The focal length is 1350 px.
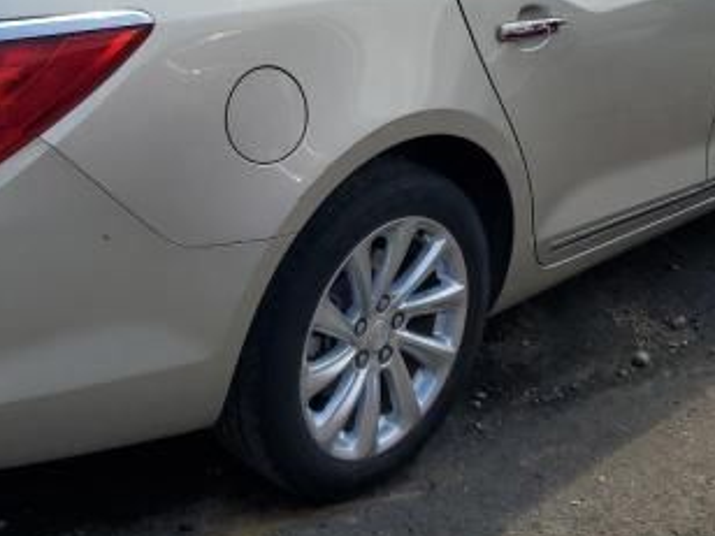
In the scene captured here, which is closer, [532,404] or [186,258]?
[186,258]

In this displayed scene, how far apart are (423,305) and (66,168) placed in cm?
104

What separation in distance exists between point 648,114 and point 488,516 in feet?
3.86

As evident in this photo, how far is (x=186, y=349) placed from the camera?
2545mm

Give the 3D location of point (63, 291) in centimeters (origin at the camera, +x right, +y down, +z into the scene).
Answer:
(-51, 4, 234)

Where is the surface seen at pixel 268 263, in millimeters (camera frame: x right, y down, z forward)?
(-172, -9, 2592)

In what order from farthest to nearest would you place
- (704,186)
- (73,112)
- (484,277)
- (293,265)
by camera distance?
(704,186) → (484,277) → (293,265) → (73,112)

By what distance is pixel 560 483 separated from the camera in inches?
125

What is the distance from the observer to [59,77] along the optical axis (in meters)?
2.23

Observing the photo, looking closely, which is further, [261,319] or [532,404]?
[532,404]

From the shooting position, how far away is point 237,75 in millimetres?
2459

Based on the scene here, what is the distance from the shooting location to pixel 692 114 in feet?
12.3

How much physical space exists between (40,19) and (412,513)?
1406 millimetres

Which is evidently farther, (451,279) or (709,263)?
(709,263)

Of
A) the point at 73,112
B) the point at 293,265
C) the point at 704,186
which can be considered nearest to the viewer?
the point at 73,112

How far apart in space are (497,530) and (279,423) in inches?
22.3

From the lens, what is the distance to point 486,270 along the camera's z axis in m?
3.20

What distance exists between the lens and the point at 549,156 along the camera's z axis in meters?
3.25

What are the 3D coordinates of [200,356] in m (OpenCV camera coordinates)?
(-0.30, 0.17, 2.57)

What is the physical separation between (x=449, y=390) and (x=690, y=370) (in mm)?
913

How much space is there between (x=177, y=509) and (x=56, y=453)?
51 centimetres

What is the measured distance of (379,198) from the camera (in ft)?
9.17

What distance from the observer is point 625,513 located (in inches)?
121
